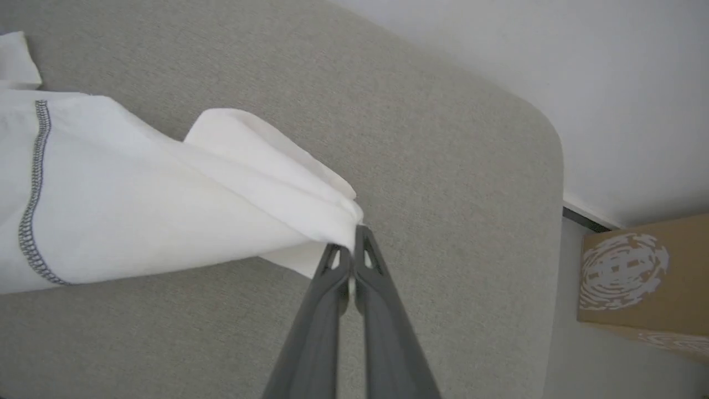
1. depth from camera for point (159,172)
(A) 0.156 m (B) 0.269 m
A
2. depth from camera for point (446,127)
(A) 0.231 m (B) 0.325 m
B
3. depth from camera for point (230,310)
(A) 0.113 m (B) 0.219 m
B
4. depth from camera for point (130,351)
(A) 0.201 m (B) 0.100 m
A
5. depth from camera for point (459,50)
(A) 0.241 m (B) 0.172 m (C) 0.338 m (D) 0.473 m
D
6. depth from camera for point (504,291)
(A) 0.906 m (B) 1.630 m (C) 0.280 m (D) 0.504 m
C
